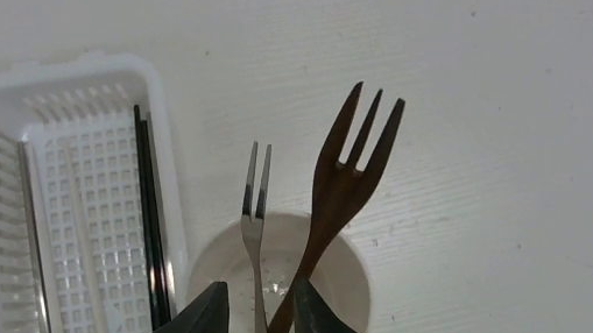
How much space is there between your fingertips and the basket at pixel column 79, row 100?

about 18.3cm

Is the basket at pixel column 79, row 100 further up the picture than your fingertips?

yes

